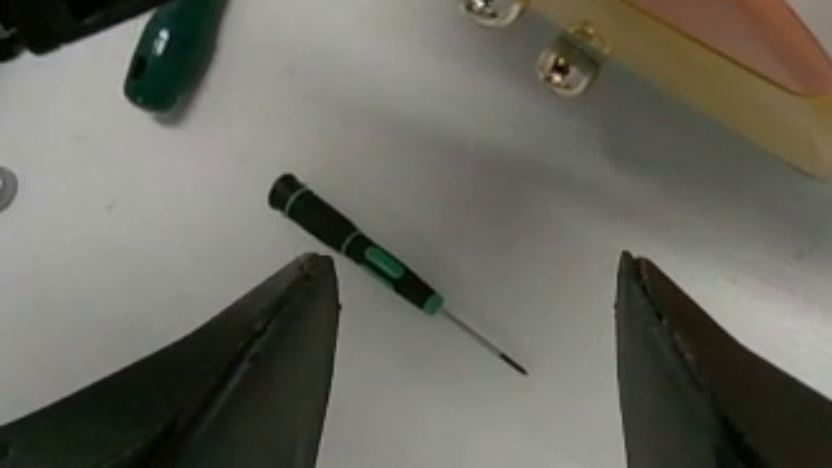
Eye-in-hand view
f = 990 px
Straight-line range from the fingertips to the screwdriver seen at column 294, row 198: 31.9 centimeters.
